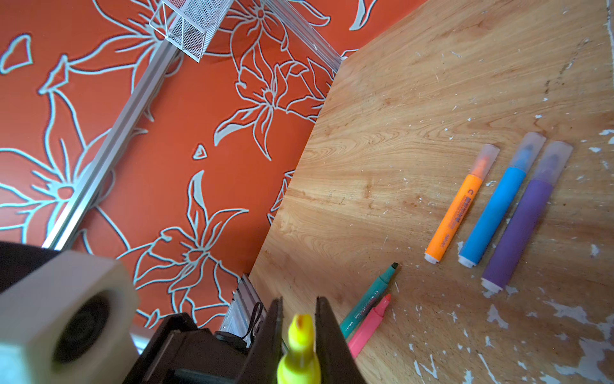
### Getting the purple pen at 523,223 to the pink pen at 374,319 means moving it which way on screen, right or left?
left

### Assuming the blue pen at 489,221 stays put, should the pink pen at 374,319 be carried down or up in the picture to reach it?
up

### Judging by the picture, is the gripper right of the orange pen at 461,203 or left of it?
left

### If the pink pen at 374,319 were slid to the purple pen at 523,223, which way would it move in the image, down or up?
up

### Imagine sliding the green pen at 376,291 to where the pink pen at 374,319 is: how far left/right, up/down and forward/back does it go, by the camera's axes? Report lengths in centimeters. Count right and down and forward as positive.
[-0.6, 2.5, -1.2]

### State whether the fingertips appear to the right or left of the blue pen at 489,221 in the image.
left

